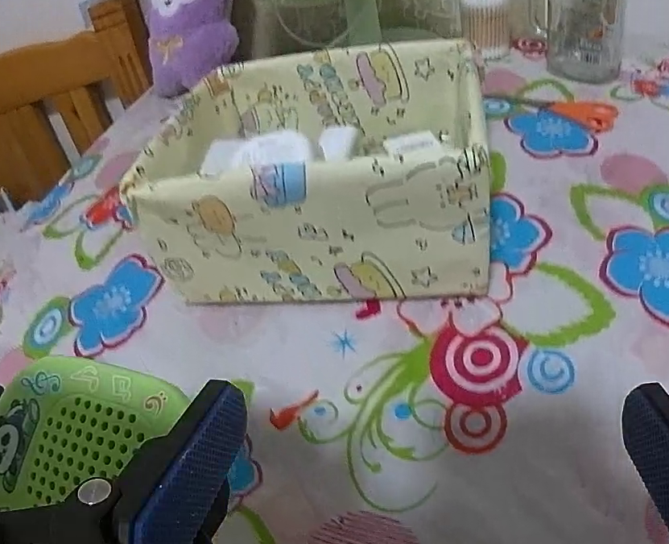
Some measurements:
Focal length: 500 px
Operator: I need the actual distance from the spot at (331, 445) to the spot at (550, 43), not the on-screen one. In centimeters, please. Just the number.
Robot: 43.2
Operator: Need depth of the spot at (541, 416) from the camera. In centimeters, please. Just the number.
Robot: 21.7
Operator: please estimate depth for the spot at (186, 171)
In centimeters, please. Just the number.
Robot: 31.3
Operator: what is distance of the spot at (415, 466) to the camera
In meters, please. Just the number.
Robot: 0.217
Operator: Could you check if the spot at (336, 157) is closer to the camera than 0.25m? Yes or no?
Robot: No.
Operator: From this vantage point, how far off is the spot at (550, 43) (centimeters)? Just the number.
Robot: 43.1
